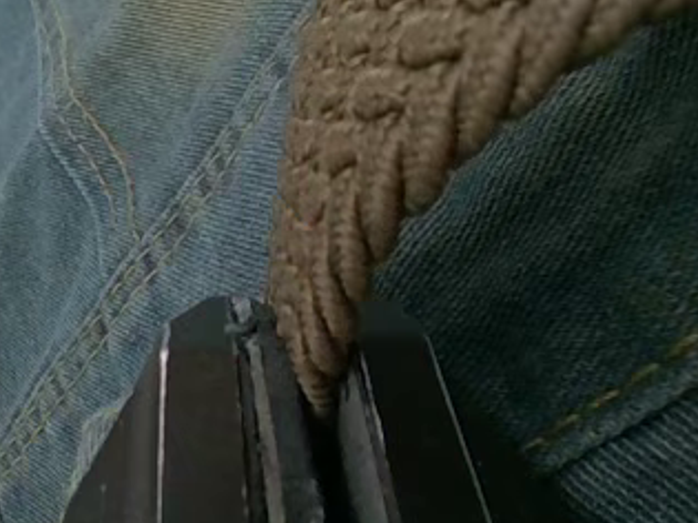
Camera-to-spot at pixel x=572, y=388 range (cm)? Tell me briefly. Looks like 9.2 centimetres.
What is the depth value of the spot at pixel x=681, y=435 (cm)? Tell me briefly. About 8.3 centimetres.
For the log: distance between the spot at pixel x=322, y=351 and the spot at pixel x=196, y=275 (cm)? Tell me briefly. Somewhere around 7.8 centimetres.
